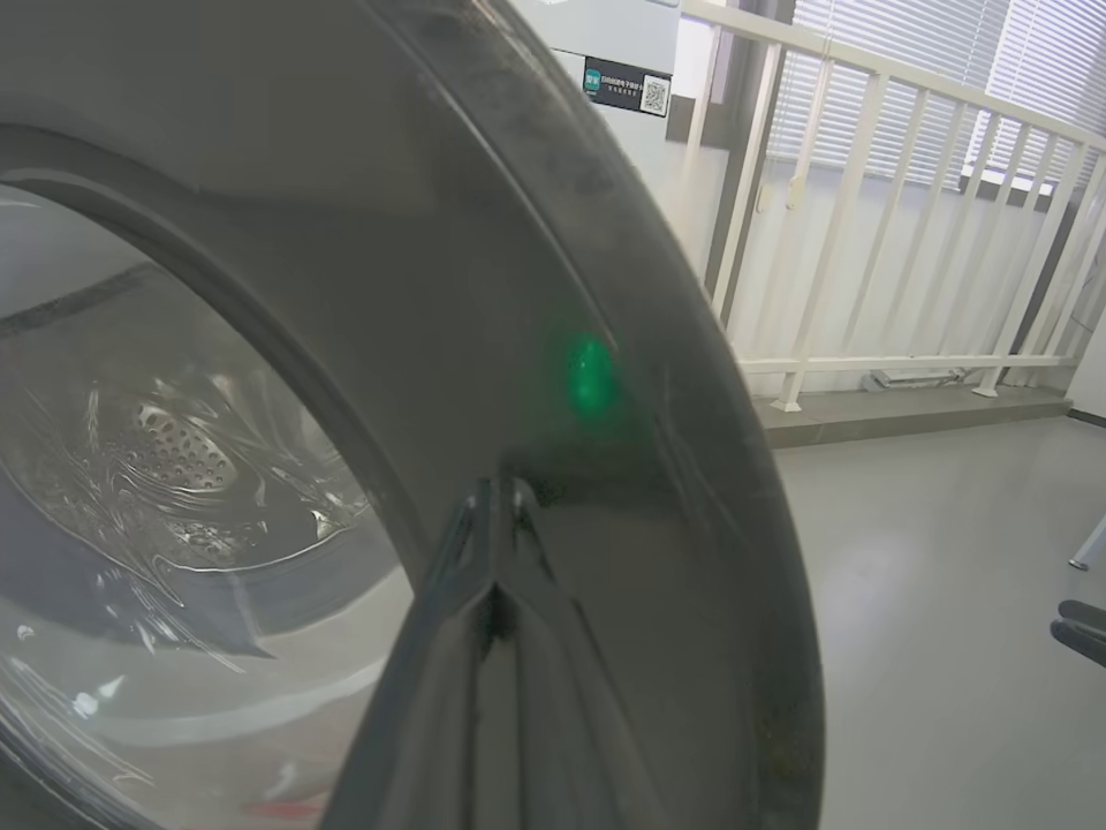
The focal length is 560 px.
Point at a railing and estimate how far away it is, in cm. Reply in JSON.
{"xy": [922, 321], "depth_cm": 192.4}
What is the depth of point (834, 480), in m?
1.503
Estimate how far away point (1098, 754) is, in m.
0.711
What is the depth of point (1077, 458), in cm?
170.5
